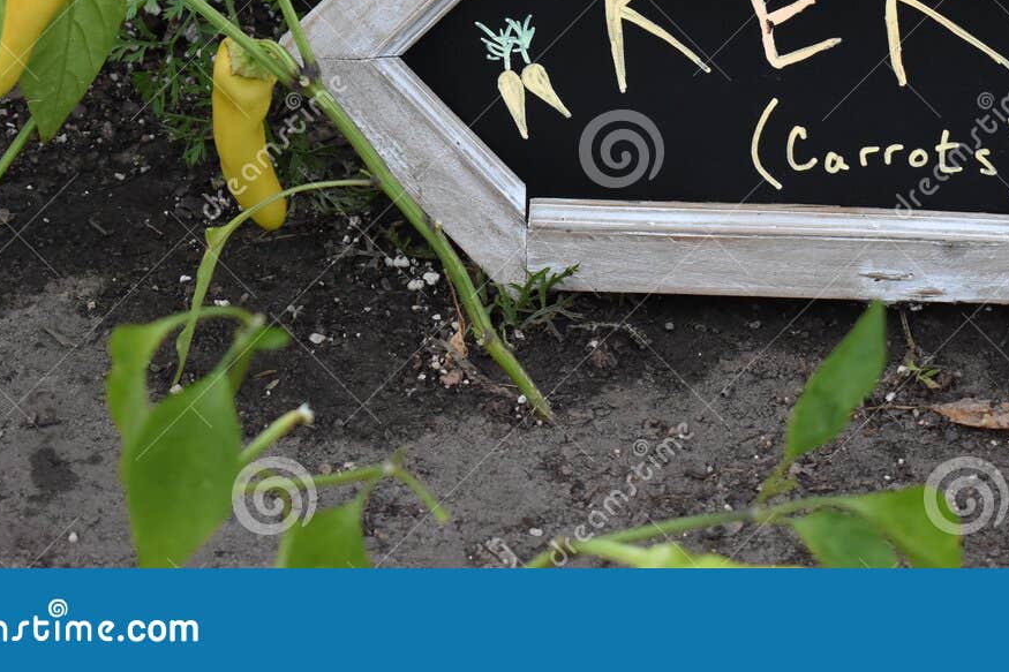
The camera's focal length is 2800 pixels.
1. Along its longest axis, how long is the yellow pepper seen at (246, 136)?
0.075 metres
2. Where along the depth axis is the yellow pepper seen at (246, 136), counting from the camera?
1.068 metres
